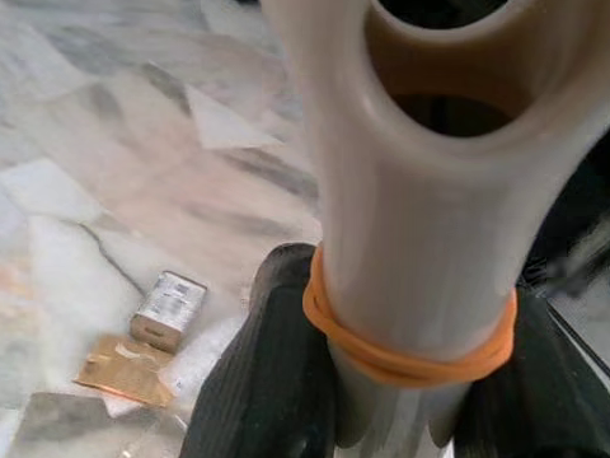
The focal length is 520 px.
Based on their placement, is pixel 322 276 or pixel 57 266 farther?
pixel 57 266

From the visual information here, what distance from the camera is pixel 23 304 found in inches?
33.54

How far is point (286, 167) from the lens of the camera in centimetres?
123.7

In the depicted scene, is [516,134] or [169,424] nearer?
[516,134]

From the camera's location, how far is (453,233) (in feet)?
0.213

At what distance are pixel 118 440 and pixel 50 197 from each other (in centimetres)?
47.4

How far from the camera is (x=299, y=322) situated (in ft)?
0.237

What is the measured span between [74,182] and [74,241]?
5.55 inches

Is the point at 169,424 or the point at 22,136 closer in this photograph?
the point at 169,424

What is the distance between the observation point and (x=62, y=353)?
0.816 metres

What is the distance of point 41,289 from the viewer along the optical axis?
0.874 metres

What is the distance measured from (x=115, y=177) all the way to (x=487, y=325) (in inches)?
42.52

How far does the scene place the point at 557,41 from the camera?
0.201 ft

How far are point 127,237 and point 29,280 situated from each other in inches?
6.79

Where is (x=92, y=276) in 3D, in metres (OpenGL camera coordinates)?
(-0.360, -0.081, -0.910)

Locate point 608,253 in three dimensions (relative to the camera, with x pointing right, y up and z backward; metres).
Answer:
(0.522, -0.043, -0.851)

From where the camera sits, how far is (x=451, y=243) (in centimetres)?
6.6

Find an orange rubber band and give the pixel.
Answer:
(407,359)
